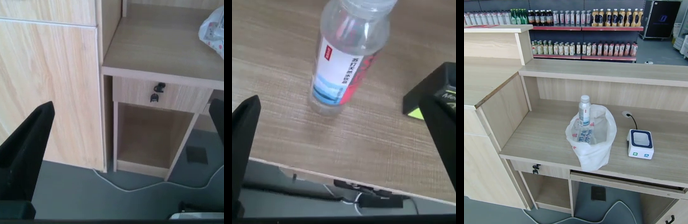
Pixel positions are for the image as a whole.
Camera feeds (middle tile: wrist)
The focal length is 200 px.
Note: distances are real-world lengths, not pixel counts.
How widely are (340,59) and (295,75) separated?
164 mm

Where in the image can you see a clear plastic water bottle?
(349, 56)

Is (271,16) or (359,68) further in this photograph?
(271,16)

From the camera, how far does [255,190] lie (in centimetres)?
83.8

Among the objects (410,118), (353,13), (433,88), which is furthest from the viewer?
(410,118)

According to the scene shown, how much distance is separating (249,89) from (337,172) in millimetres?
175

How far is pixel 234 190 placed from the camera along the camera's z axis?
81 millimetres

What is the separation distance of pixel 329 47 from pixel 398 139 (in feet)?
0.663

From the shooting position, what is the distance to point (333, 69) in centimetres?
18.6

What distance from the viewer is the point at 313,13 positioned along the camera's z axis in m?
0.369

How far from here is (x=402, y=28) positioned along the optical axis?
1.321 ft

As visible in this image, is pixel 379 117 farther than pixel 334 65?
Yes

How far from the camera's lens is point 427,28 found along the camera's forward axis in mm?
416

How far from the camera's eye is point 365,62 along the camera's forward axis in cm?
17.8

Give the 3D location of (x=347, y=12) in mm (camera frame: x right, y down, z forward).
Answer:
(2, -71, 144)

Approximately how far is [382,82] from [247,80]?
0.705ft

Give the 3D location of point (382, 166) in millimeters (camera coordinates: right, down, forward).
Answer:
(54, 78, 296)

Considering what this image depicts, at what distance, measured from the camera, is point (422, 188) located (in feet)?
0.979
